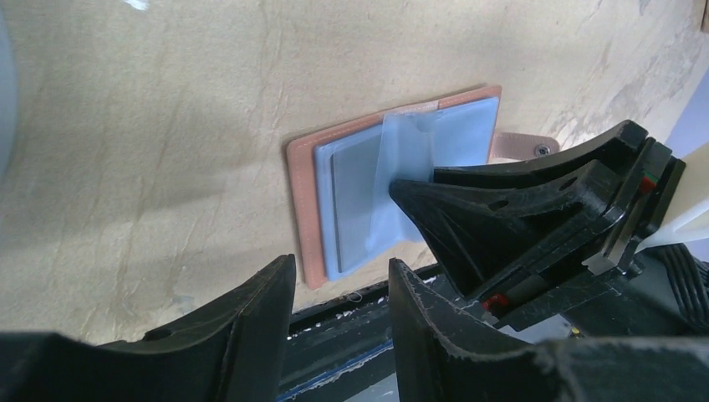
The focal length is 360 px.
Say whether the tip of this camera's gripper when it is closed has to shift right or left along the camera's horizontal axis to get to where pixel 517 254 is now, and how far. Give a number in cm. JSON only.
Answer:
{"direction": "right", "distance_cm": 8.1}

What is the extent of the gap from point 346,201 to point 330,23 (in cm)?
9.2

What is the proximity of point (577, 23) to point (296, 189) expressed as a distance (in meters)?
0.262

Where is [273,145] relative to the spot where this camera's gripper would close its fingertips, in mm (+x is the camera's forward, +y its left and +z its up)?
(26, 34, 53)

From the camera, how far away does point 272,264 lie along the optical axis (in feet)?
0.422

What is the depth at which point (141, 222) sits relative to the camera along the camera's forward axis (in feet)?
0.504

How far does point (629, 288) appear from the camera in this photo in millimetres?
136

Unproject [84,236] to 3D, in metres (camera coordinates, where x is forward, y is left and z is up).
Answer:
(0.143, 0.111, -0.013)

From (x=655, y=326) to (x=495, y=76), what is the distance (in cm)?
17.9

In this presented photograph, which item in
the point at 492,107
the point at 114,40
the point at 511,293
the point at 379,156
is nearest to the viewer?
the point at 114,40

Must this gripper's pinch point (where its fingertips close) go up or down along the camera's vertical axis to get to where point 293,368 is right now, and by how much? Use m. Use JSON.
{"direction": "down", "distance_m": 0.096}

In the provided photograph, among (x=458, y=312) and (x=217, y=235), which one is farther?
(x=217, y=235)

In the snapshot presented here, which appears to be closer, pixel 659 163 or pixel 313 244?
pixel 659 163

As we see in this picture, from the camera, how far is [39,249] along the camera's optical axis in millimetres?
136

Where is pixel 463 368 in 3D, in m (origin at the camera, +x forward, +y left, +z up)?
(0.045, -0.013, -0.020)

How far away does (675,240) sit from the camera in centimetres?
12.3

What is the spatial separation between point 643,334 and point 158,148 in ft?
0.673

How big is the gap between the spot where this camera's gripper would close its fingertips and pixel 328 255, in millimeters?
75

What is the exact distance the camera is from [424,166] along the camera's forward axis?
0.226 m

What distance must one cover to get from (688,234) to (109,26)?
0.207 m

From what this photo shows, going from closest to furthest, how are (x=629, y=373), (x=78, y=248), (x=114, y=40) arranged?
(x=629, y=373) < (x=114, y=40) < (x=78, y=248)

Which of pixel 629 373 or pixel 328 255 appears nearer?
pixel 629 373

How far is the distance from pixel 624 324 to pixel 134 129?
0.206m

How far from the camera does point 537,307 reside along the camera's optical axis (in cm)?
15.8

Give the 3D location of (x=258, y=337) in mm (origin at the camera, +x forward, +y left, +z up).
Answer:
(87, 25, -32)

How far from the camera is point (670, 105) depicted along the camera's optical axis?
0.526 m

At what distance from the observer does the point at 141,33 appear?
0.406 feet
